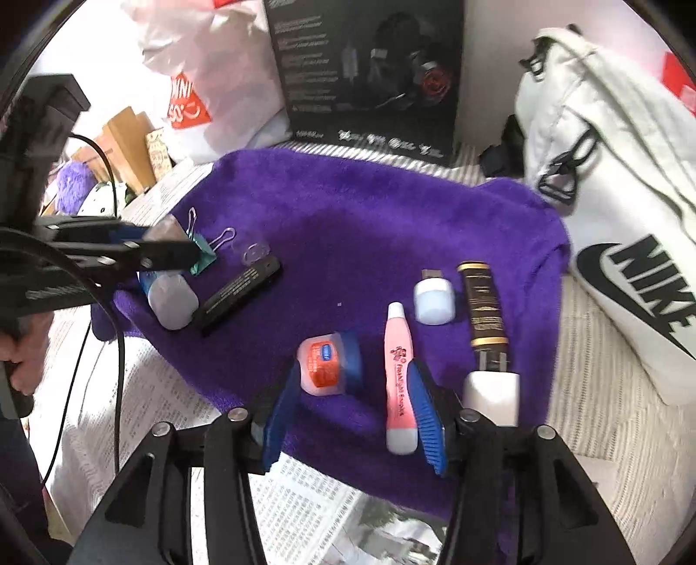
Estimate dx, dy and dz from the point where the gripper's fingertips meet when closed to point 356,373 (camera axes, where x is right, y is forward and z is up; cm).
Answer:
(0.0, 0.6, -0.4)

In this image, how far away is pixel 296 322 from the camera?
0.173 metres

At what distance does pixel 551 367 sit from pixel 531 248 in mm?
92

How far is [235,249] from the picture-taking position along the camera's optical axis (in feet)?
0.703

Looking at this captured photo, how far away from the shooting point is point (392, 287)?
18.0 cm

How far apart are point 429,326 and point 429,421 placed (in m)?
0.087

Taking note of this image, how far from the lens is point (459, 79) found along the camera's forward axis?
0.170 metres

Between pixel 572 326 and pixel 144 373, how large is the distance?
1.130 ft

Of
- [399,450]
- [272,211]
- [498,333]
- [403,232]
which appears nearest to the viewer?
[399,450]

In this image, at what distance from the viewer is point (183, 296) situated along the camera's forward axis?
0.538ft

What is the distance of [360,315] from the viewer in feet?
0.562

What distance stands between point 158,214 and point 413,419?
1.238 ft

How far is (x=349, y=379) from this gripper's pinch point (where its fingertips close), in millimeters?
9

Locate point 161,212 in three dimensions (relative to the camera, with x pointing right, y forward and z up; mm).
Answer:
(-260, 279, 112)

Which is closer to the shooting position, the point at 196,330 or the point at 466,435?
the point at 466,435

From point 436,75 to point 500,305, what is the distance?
0.693ft

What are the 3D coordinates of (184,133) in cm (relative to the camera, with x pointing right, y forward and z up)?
(-22.7, 25.5, 21.7)

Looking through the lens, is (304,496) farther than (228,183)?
No

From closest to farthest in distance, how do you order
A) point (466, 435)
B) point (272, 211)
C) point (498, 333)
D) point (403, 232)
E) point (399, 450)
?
point (466, 435) < point (399, 450) < point (498, 333) < point (403, 232) < point (272, 211)

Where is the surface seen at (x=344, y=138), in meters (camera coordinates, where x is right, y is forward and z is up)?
(-0.011, 0.286, 0.191)

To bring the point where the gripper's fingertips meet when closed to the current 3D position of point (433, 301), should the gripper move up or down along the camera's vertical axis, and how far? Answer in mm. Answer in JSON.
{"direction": "up", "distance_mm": 33}

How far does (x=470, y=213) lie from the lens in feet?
0.617

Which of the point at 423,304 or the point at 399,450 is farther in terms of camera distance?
the point at 423,304

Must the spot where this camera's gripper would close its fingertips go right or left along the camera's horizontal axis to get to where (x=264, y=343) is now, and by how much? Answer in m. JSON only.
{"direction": "left", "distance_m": 0.060}

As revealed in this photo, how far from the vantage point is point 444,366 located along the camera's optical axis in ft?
0.488

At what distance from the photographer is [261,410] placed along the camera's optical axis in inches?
3.05

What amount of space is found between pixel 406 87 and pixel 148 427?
37.4cm
